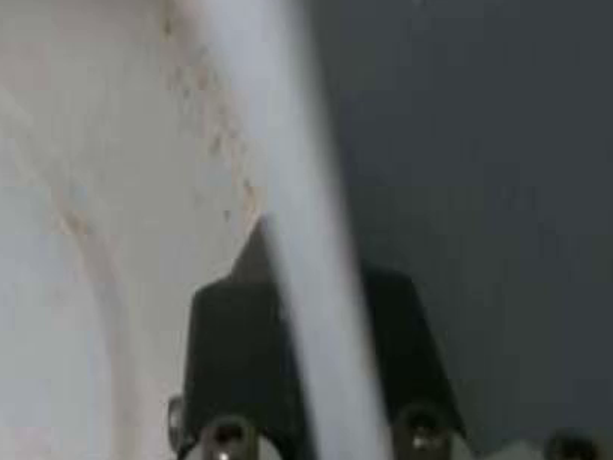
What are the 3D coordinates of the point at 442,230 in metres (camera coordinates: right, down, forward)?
(0.030, 0.000, 0.164)

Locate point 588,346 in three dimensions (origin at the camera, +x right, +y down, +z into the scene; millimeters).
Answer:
(59, 18, 162)

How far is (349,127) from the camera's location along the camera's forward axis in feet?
0.542

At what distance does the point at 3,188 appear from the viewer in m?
0.166

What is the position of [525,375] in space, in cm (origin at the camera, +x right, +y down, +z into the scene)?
(4.7, 2.4, 16.6)

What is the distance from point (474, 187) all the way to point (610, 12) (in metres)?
0.037

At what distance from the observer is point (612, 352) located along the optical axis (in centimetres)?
16.1

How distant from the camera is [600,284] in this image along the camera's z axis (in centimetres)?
15.9

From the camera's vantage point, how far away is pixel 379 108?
0.163 m

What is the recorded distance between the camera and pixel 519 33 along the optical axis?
0.504 feet

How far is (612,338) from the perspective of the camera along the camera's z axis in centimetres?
16.0

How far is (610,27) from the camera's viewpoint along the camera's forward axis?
0.490 ft

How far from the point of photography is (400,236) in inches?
6.58

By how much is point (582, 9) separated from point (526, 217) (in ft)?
0.109

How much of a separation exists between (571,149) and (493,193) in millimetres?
17
